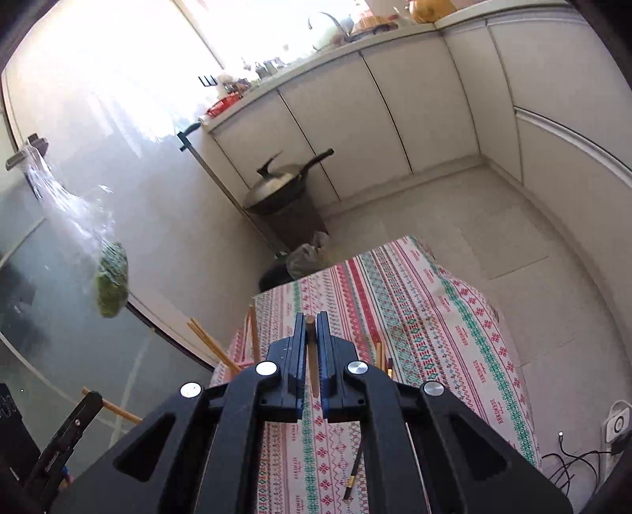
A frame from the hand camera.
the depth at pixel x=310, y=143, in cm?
104
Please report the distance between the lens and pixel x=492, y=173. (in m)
0.91
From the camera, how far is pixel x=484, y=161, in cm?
96
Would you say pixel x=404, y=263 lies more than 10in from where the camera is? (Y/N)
Y
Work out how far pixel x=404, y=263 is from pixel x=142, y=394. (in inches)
25
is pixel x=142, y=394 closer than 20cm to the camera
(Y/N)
N
